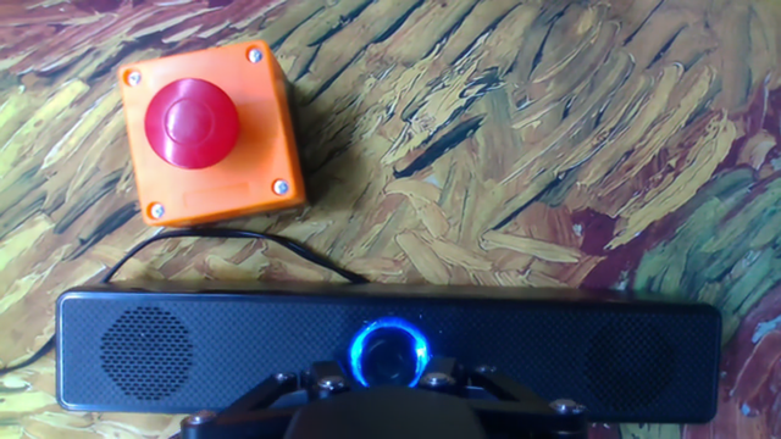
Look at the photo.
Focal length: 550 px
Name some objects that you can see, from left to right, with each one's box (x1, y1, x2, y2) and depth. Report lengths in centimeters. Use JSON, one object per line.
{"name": "black soundbar speaker", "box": [56, 283, 721, 423], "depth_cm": 26.6}
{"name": "orange box red button", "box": [118, 40, 306, 226], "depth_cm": 23.8}

